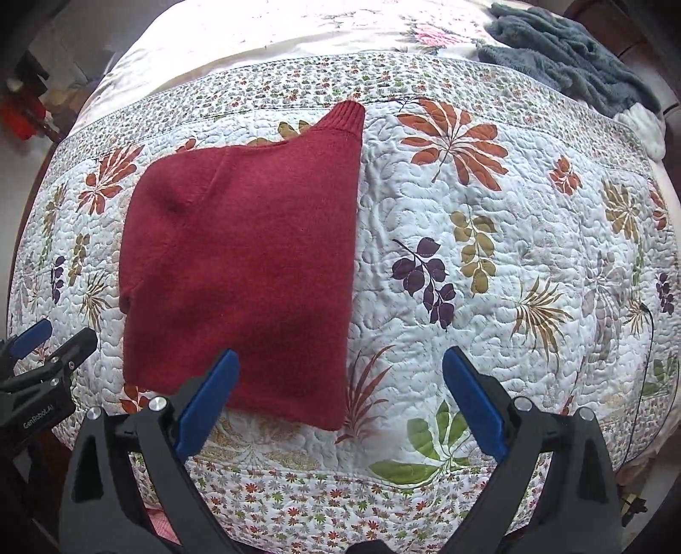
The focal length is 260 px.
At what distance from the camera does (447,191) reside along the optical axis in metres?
0.266

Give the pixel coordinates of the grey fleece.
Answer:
[566, 56]

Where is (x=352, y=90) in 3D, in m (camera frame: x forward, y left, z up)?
(0.326, -0.017, 0.293)

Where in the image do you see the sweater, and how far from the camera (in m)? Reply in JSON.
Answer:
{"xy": [247, 273], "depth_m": 0.205}

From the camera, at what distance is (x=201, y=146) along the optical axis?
0.307 metres

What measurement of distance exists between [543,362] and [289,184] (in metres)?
0.320

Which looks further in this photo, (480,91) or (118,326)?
(480,91)

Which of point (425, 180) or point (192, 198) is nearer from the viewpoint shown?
point (192, 198)

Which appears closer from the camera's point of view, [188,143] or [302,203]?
[302,203]

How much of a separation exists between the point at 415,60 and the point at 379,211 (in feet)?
1.056

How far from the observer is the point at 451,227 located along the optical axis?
26.2 cm

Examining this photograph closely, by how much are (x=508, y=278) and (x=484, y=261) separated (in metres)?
0.034

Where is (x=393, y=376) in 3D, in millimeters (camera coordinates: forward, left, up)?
(223, -47, -87)

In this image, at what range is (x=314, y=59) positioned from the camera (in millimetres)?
348

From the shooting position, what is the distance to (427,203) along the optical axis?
258 millimetres

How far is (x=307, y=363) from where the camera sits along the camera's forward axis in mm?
195

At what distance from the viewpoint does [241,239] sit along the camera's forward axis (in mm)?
213

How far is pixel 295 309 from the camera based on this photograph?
19.5 centimetres

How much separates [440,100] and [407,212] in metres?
0.207
